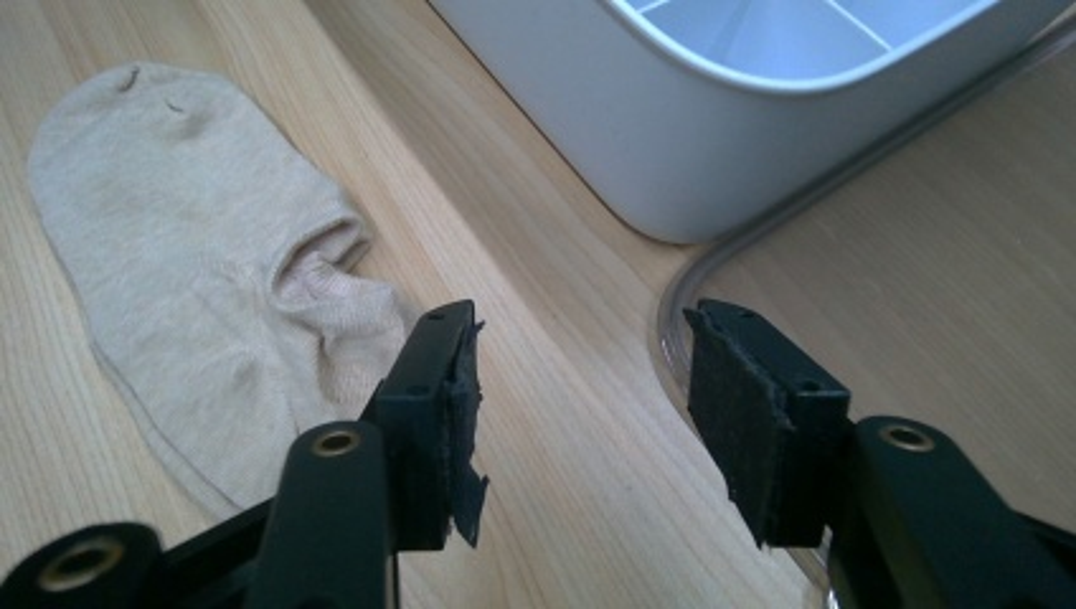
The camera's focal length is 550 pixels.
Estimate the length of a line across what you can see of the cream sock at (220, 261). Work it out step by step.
Physical size ≈ 8.9 cm
Endpoints: (92, 339), (340, 190)
Size in pixels = √((340 − 92)² + (339 − 190)²) = 289 px
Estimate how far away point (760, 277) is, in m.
0.19
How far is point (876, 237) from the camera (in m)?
0.20
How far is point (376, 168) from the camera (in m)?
0.20
